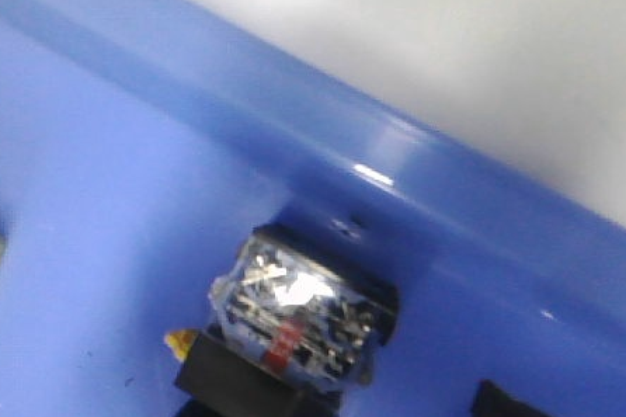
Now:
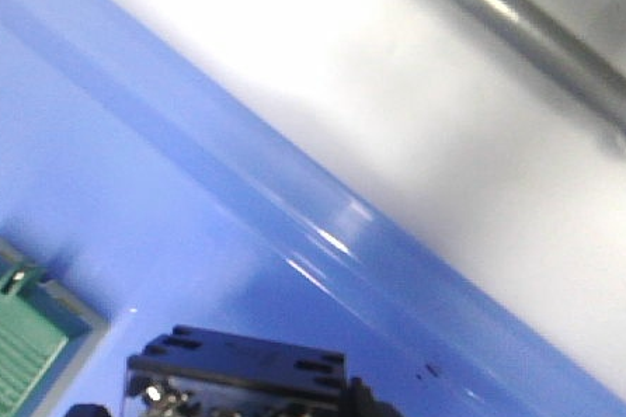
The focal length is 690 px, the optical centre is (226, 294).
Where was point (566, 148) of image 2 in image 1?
out of view
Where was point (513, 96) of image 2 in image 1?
out of view
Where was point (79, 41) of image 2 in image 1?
out of view
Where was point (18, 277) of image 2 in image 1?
out of view
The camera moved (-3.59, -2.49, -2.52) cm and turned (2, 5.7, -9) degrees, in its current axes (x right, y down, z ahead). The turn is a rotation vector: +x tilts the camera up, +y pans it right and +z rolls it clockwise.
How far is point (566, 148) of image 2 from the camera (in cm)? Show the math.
Same point in image 1: out of view, so can't triangulate
Estimated depth ≈ 16.8 cm
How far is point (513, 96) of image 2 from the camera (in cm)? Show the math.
Same point in image 1: out of view, so can't triangulate
Estimated depth ≈ 16.9 cm
